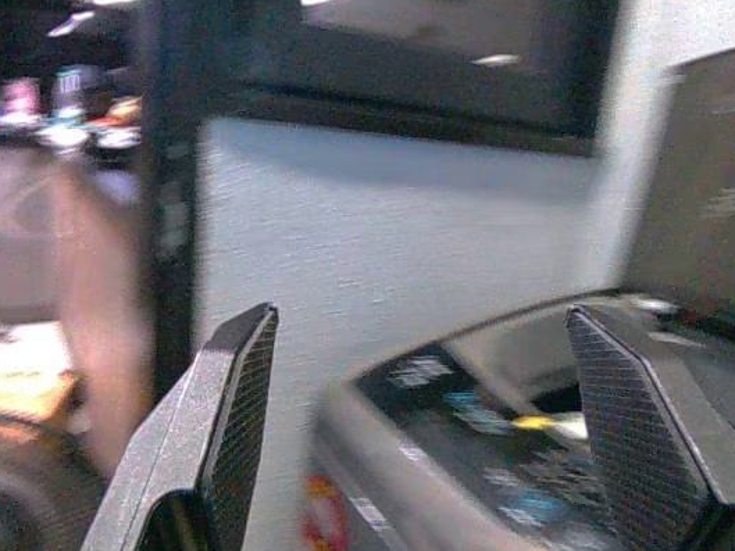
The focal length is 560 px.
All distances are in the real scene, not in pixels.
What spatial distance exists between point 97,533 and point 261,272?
0.518 m

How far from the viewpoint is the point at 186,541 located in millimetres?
69

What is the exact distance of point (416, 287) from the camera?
707mm

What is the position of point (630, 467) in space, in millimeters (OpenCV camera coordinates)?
(40, 29, 86)

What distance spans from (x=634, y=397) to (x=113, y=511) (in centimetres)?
7.4

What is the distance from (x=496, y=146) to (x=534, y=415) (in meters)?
0.411

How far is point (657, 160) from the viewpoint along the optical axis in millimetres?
653

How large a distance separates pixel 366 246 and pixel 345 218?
0.046 metres

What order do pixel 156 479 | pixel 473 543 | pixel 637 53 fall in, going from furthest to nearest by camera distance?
1. pixel 637 53
2. pixel 473 543
3. pixel 156 479

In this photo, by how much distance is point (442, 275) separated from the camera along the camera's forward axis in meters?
0.729

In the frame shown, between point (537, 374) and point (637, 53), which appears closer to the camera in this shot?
point (537, 374)

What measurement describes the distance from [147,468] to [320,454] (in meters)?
0.437

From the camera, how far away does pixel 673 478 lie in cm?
7.4

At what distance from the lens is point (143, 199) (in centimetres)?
51.4

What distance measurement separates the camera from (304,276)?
0.607 m

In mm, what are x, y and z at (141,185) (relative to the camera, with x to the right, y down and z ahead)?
(-210, -84, 516)

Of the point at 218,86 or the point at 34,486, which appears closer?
the point at 218,86

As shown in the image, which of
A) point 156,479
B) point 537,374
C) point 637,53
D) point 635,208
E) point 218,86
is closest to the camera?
point 156,479

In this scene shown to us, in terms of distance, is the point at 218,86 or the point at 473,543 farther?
the point at 218,86

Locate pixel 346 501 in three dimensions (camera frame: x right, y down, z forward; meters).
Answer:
(-0.016, 0.178, 0.451)

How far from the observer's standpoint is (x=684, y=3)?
2.461ft

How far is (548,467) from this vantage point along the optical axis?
384 mm

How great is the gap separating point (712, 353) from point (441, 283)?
30.8 centimetres
